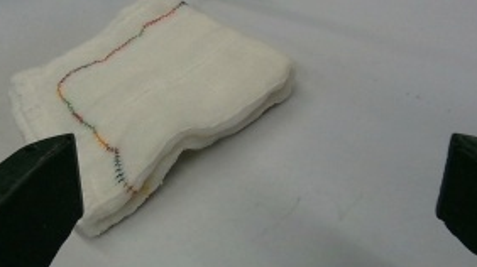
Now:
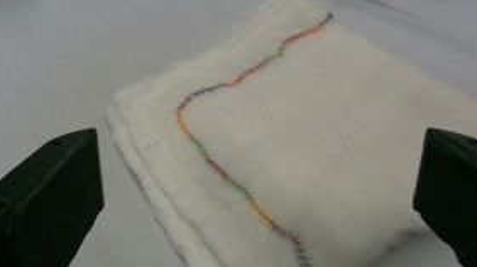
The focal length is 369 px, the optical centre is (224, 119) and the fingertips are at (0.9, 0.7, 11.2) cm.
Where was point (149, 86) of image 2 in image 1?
[40, 70]
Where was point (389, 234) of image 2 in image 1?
[180, 136]
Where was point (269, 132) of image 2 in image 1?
[119, 87]
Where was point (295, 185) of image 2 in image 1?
[126, 117]
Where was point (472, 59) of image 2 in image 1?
[292, 24]
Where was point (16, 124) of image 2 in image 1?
out of view
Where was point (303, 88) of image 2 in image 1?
[153, 56]
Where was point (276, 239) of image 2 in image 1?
[104, 153]
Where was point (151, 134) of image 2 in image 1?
[35, 102]
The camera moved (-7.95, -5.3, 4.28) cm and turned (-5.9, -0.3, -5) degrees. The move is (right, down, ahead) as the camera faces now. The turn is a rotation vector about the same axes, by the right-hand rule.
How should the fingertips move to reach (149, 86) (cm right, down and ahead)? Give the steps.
In image 1: (40, 70)
Lens distortion: small
Corrected for the turn = (40, 70) rotated by (5.9, 0.3, 5) degrees = (45, 15)
Parallax in x = 45 - 149 = -104 px
Pixels from centre = 45 - 224 = -179 px
Depth = (focal length * move right - pixels from centre * move ahead) / parallax = (369 * (-7.95) - (-179) * 4.28) / (-104) = (-2933.55 - (-766.12)) / (-104) = -2167.43 / (-104) = 20.8 cm
Right of the camera = (x - centre x) * depth / focal length = (149 - 224) * 20.8 / 369 = -4.2 cm
Down from the camera = (y - centre y) * depth / focal length = (86 - 119) * 20.8 / 369 = -1.9 cm
From the fingertips = (right, down, depth) - fingertips = (-4.2, -1.9, 20.8) - (0.9, 0.7, 11.2) = (-5.1, -2.6, 9.6) cm
Is that point where the fingertips would close? no
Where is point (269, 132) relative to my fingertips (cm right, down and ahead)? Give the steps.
In image 1: (119, 87)
Lens distortion: small
Corrected for the turn = (119, 87) rotated by (5.9, 0.3, 5) degrees = (124, 39)
Parallax in x = 124 - 269 = -145 px
Pixels from centre = 124 - 224 = -100 px
Depth = (focal length * move right - pixels from centre * move ahead) / parallax = (369 * (-7.95) - (-100) * 4.28) / (-145) = (-2933.55 - (-428)) / (-145) = -2505.55 / (-145) = 17.3 cm
Right of the camera = (x - centre x) * depth / focal length = (269 - 224) * 17.3 / 369 = 2.1 cm
Down from the camera = (y - centre y) * depth / focal length = (132 - 119) * 17.3 / 369 = 0.6 cm
From the fingertips = (right, down, depth) - fingertips = (2.1, 0.6, 17.3) - (0.9, 0.7, 11.2) = (1.2, -0.1, 6.1) cm
Is that point where the fingertips would close? no
